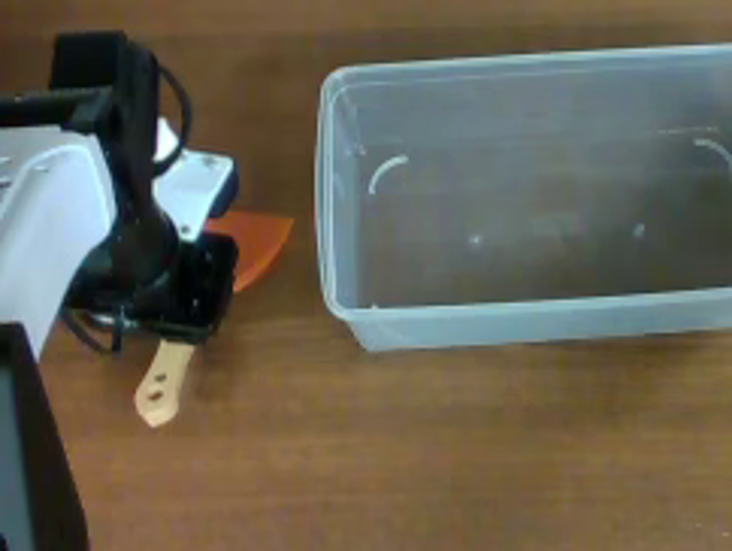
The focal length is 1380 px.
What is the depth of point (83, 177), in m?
0.646
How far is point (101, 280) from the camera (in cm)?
79.7
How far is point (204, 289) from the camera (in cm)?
84.3
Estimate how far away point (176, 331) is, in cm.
85.4
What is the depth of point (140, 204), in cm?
73.0
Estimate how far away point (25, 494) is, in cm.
49.5
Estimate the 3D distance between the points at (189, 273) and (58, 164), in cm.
21.9
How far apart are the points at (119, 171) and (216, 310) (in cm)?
16.1
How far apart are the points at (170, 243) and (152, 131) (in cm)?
6.6
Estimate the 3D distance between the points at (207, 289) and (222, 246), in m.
0.029
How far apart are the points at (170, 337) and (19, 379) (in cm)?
36.0
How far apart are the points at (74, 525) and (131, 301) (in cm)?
29.6
